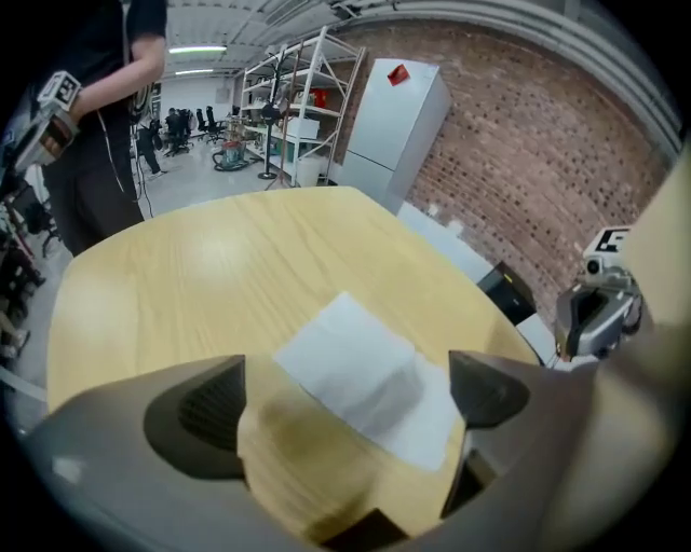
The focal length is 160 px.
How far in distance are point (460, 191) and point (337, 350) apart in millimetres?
1780

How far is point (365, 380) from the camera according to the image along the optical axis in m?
0.120

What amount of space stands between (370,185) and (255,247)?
136.6 cm

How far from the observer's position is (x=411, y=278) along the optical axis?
0.723ft

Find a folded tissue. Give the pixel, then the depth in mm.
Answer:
(367,375), 122 mm

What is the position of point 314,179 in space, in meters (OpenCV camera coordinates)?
(-0.467, -1.264, 1.913)

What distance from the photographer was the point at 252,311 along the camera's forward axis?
0.130 meters

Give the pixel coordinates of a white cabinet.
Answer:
(400, 124)

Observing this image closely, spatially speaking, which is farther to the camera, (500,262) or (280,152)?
(280,152)

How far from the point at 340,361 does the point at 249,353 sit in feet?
0.240

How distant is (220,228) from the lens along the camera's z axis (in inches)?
7.00

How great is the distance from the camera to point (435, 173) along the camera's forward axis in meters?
1.349

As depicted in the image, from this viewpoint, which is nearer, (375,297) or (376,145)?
(375,297)

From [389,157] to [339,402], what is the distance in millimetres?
1415

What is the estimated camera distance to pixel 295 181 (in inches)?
74.71

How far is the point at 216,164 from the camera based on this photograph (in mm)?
1864

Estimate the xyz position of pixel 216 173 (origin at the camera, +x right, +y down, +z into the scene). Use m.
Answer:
(-2.086, -1.609, 1.847)

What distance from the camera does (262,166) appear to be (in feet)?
7.523

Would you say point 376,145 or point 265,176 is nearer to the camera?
point 376,145
